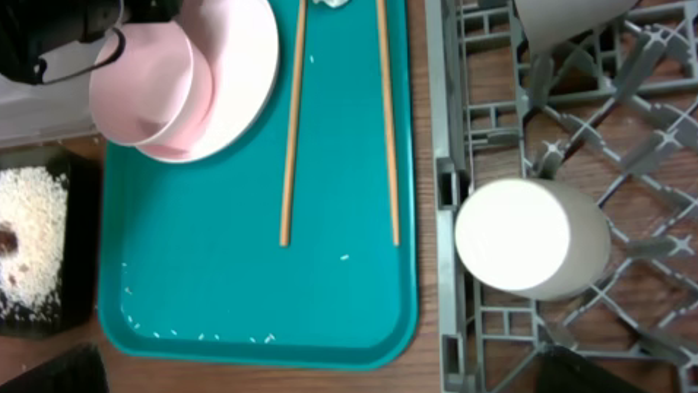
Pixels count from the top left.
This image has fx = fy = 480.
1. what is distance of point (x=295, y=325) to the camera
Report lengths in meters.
0.383 meters.
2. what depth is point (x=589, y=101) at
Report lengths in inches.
13.0 inches.
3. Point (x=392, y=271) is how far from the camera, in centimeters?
36.4 centimeters.
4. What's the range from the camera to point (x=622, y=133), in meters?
0.327 meters.
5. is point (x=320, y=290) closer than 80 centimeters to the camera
Yes.
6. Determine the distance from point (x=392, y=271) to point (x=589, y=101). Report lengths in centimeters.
18.1 centimeters.
